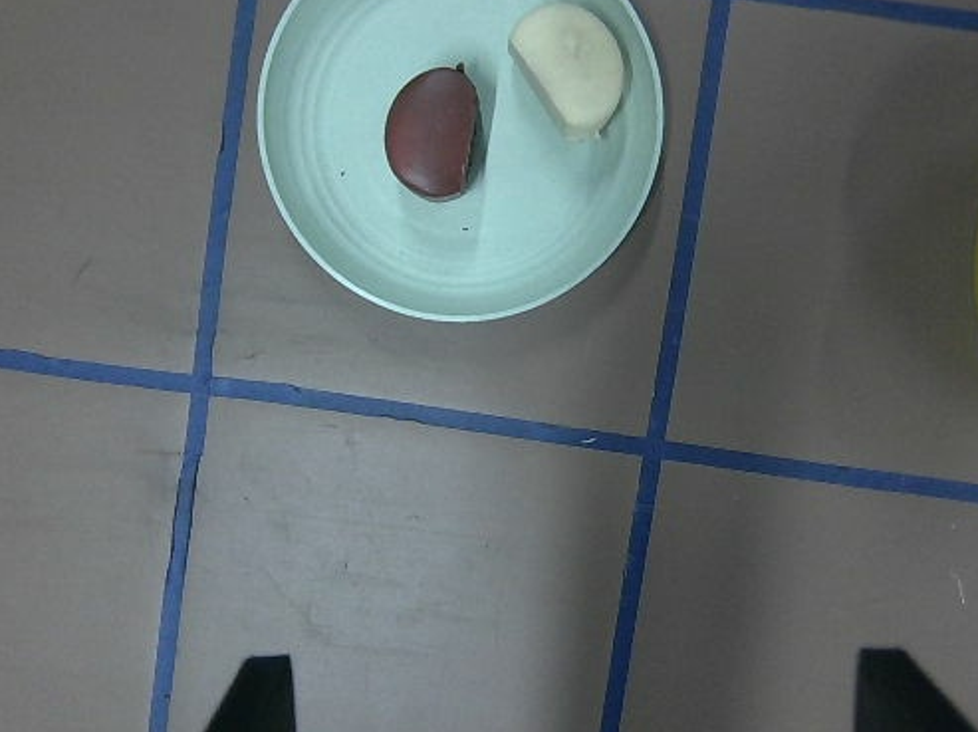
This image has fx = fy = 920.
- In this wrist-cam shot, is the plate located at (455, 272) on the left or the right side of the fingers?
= left
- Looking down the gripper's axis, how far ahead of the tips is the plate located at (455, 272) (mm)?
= 321
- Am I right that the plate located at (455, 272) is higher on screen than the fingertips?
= yes
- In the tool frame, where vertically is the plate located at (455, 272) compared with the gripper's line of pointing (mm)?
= up 61
